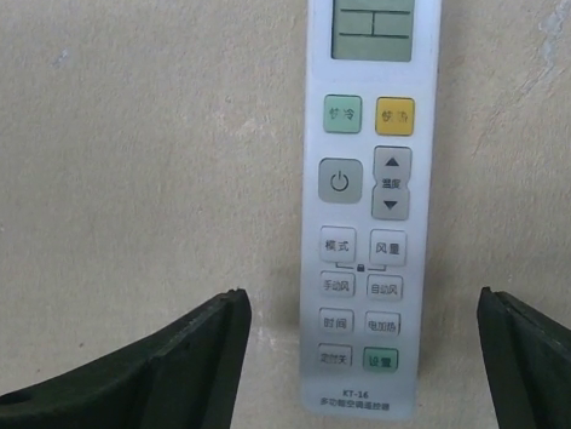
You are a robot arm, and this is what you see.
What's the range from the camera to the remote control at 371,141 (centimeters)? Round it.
It's about 14 centimeters away.
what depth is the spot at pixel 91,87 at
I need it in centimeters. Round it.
Approximately 18 centimeters.
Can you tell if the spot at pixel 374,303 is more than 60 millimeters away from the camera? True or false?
true
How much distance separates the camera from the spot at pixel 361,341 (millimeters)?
The depth is 151 millimeters.
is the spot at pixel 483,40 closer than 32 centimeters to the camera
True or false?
true
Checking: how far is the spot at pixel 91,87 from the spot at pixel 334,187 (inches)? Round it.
Estimated: 3 inches.
